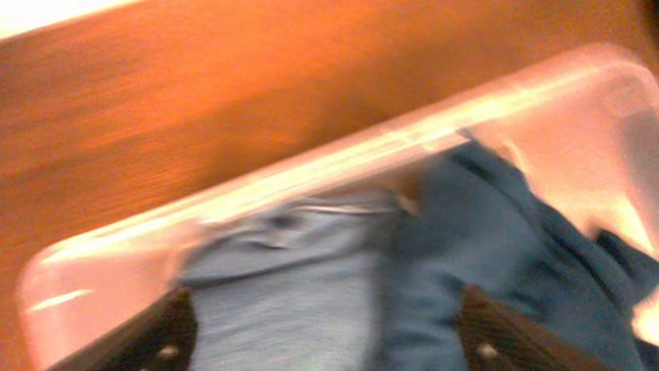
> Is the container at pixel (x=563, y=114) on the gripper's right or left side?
right
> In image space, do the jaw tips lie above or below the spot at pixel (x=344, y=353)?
above
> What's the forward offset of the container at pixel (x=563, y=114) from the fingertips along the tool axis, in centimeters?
25.6
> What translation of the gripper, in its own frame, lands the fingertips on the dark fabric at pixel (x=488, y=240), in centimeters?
right by 10.3, down by 5.5, forward by 10.9
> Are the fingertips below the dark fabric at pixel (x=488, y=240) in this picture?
yes
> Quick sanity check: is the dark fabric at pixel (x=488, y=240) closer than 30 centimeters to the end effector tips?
yes
